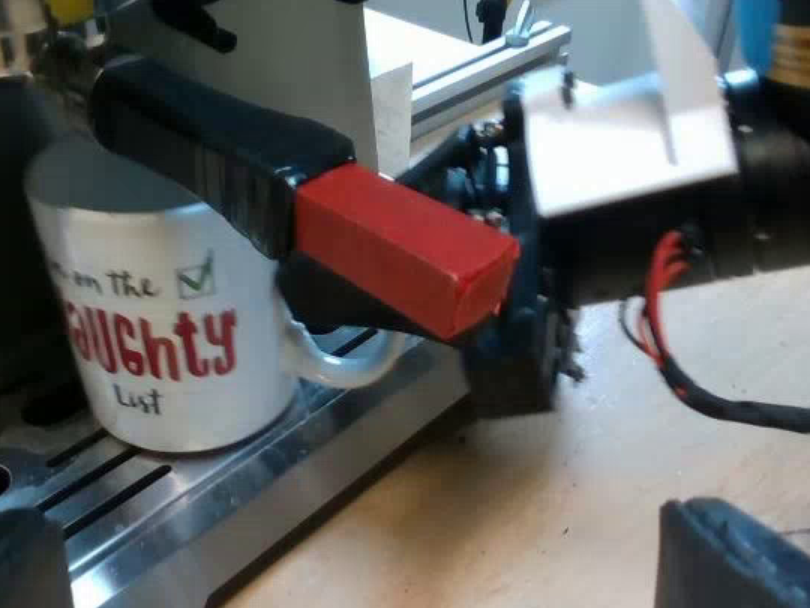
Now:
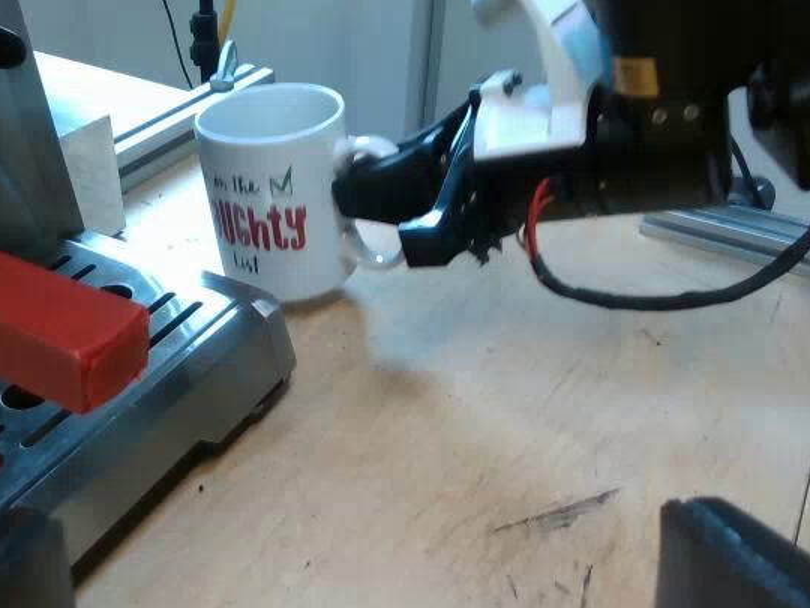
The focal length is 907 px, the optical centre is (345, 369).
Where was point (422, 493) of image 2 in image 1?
[696, 482]
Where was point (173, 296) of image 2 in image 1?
hidden
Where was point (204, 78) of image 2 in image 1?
[490, 34]
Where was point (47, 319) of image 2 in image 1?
[426, 240]
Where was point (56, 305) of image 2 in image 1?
[433, 228]
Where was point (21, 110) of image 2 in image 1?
[344, 49]
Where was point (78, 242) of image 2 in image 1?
hidden
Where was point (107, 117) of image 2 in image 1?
[410, 64]
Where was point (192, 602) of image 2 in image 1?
[449, 546]
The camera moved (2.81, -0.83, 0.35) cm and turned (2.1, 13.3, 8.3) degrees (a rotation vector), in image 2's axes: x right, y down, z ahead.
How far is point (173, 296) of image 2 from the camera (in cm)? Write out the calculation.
Same point in image 1: hidden, so can't triangulate
Depth ≈ 43.1 cm
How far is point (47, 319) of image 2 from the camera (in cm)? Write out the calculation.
Same point in image 1: (426, 240)
Lens distortion: small
With the camera's turn undone = (426, 240) rotated by (-2.1, -13.3, -8.3) degrees = (198, 278)
Shift in x = 198 − 47 = 151 px
Pixels from centre = 198 − 345 = -147 px
Depth = (focal length × move right − pixels from centre × move ahead) ÷ shift = (907 × 2.81 − (-147) × 0.35) ÷ 151 = (2548.67 − (-51.45)) ÷ 151 = 2600.12 ÷ 151 = 17.2 cm
